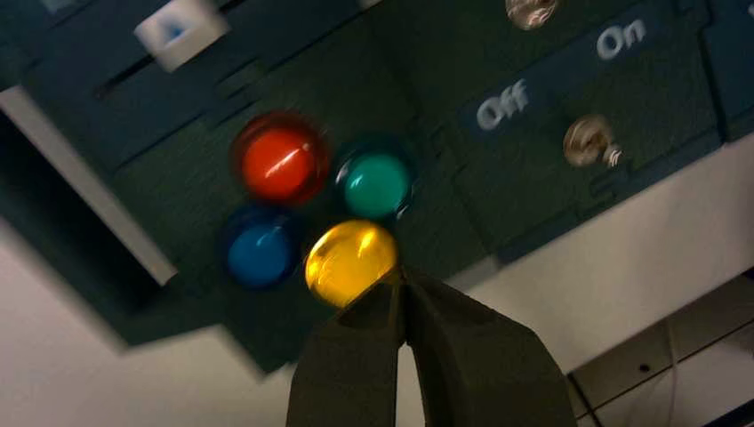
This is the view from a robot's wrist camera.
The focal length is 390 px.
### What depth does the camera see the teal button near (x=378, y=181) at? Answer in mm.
135 millimeters

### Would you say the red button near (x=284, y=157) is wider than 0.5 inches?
yes

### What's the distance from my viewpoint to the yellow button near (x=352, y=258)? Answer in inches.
5.6 inches

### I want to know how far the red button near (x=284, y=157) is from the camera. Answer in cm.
13.0 centimeters

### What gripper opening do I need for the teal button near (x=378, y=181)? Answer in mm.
23 millimeters

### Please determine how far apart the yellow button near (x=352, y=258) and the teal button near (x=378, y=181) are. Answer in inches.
1.2 inches

